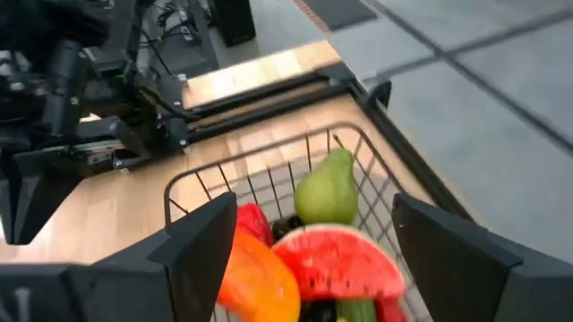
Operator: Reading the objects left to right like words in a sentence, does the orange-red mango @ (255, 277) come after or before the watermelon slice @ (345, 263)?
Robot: Before.
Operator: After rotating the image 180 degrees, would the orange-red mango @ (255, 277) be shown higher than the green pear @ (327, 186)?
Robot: Yes.
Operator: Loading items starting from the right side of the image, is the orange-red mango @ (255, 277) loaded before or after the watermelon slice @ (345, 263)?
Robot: After.
